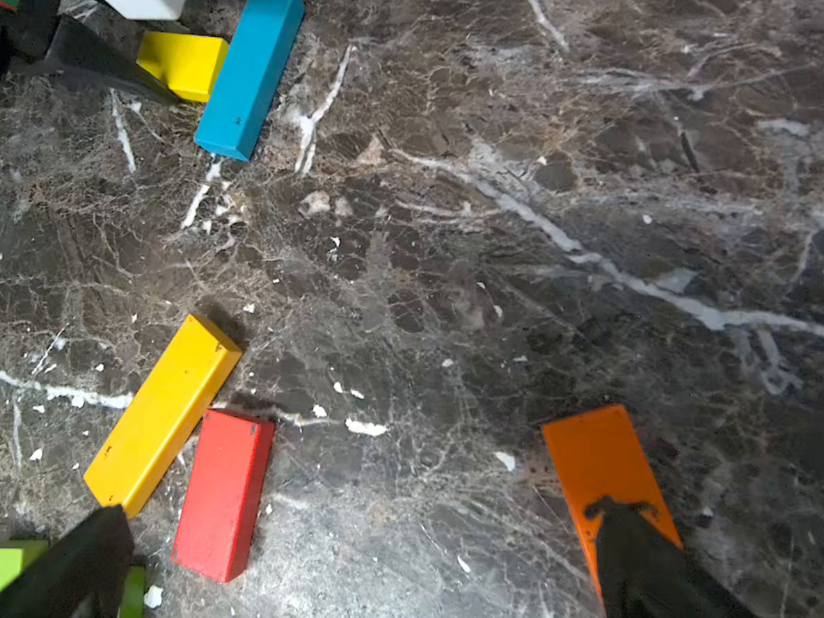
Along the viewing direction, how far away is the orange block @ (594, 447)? 16.2 centimeters
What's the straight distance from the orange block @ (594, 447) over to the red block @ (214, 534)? 15.4 centimeters
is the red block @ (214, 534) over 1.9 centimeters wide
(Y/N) Y
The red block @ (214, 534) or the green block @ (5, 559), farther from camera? the green block
